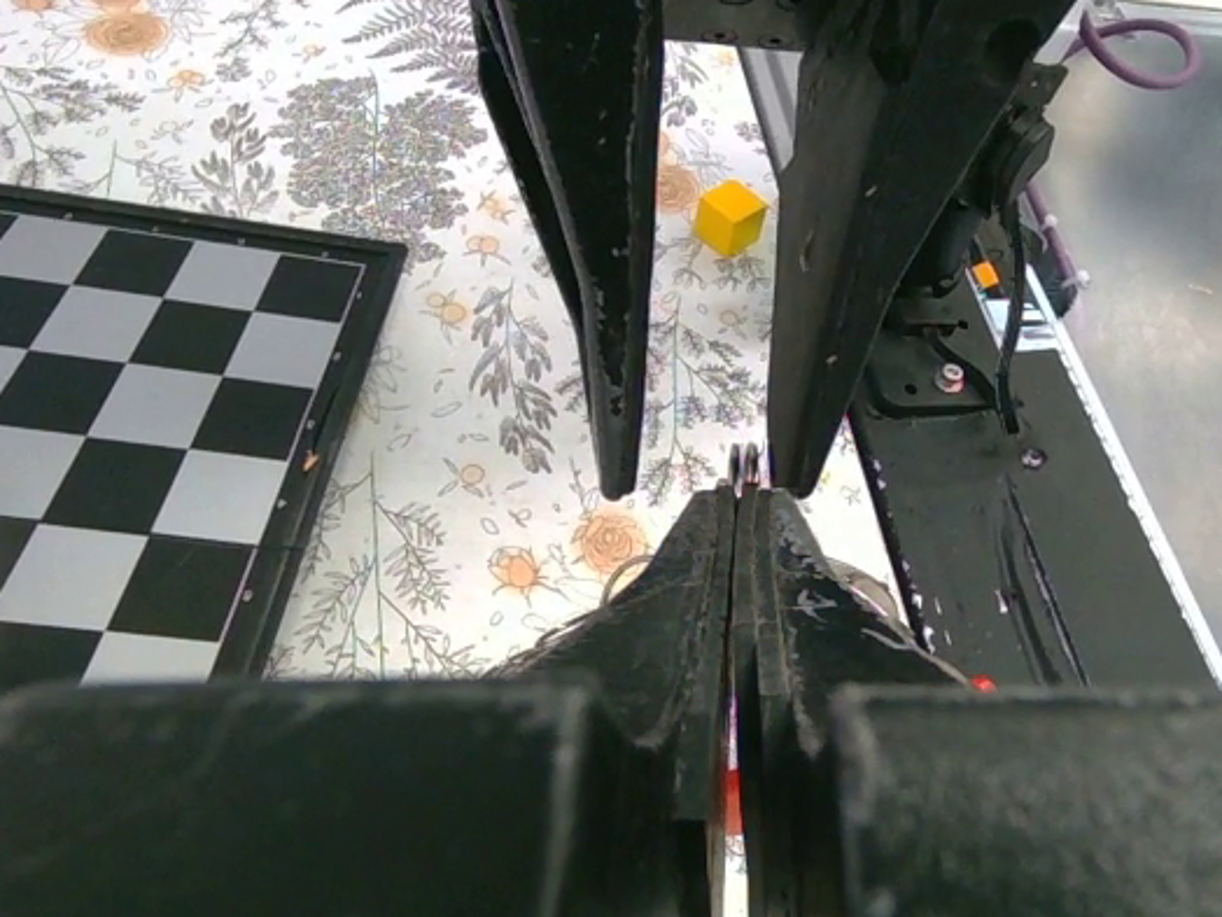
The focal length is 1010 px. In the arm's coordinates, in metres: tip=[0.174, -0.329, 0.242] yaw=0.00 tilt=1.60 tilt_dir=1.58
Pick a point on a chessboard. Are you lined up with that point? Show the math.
Chessboard: at (68, 369)
Going straight down, the gripper lands at: (636, 901)
Offset right in the image ≈ -0.232 m
Offset up in the image ≈ 0.170 m
Image right, in the arm's axes = (cos(yaw), sin(yaw)) = (cos(0.00), sin(0.00)) = (1.000, 0.000)
Image up, in the arm's axes = (-sin(yaw), cos(yaw)) = (0.000, 1.000)
Move = offset right * image right + offset up * image up = -0.232 * (1.000, 0.000) + 0.170 * (0.000, 1.000) = (-0.232, 0.170) m
Target = tip + move = (0.174, -0.329) + (-0.232, 0.170) = (-0.058, -0.159) m
Distance to move = sqrt((-0.232)^2 + 0.170^2) = 0.288 m
Lined up (within 0.02 m)? 0.288 >= 0.02, so no
